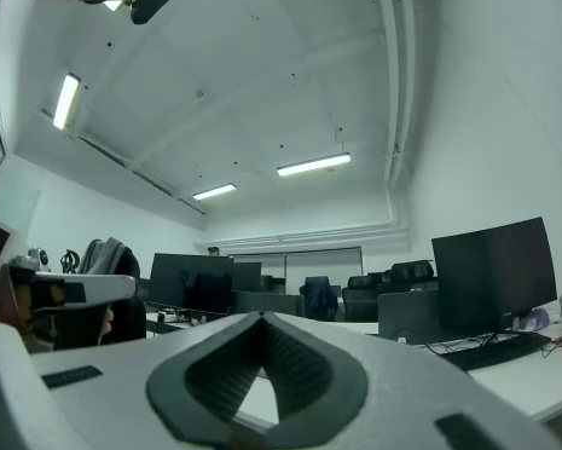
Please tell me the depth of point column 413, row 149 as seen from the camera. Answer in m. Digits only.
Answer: 2.356
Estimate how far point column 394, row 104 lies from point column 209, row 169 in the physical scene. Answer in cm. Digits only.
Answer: 352.0
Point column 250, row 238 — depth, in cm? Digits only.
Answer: 407.3
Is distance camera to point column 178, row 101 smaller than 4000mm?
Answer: yes
